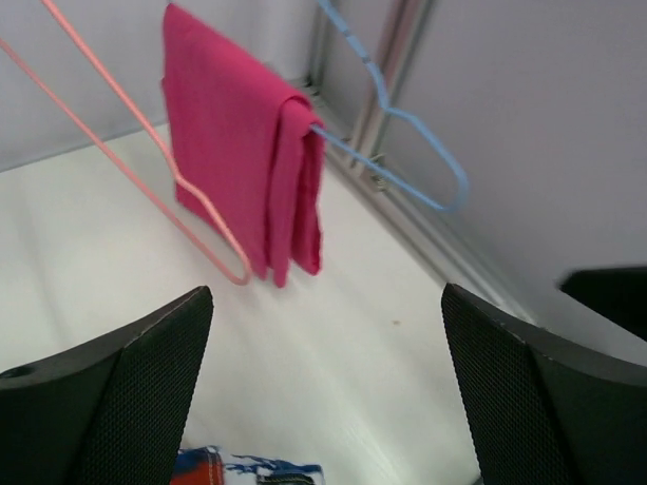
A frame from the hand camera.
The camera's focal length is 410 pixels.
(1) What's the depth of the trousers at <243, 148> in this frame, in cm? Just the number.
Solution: 40.4
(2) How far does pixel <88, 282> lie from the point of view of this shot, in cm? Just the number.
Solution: 54.3
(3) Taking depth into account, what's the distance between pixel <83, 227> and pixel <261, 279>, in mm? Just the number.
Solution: 262
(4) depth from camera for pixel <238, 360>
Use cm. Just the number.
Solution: 51.7
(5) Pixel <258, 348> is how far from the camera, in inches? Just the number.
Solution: 20.8
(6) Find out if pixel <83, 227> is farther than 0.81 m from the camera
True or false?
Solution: False
